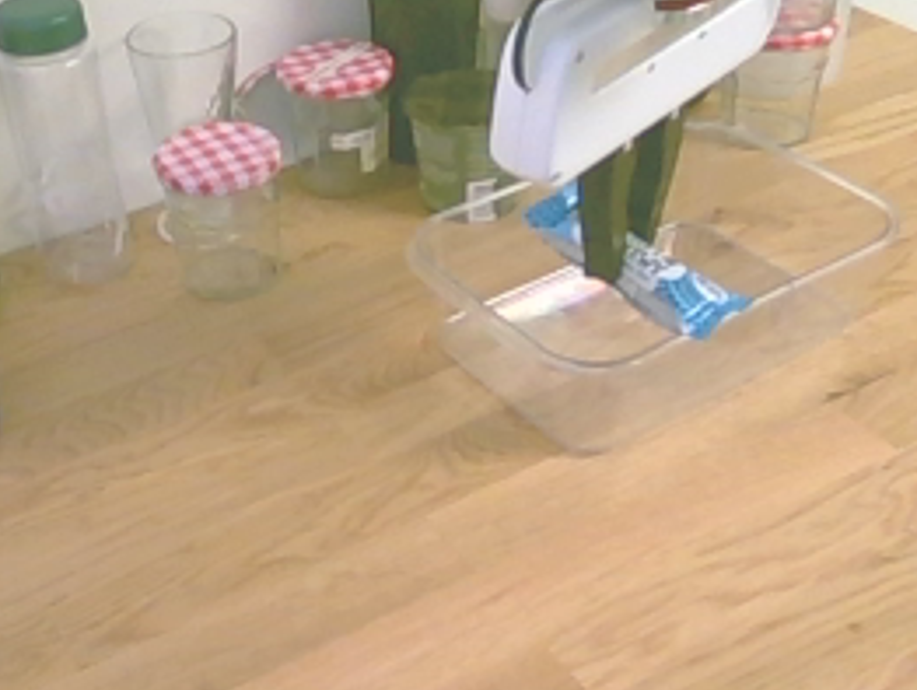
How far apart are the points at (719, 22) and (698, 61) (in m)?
0.021
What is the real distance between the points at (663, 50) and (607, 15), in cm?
5.9
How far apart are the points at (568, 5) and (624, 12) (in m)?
0.028
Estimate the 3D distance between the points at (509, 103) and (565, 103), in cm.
2.5
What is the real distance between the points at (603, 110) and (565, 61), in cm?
4.8
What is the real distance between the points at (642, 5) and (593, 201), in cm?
12.0
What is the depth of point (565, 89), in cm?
58.8
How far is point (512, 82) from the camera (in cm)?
59.9
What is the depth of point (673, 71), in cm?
65.3
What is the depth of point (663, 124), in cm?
68.4
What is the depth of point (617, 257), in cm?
71.1
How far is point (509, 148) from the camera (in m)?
0.614
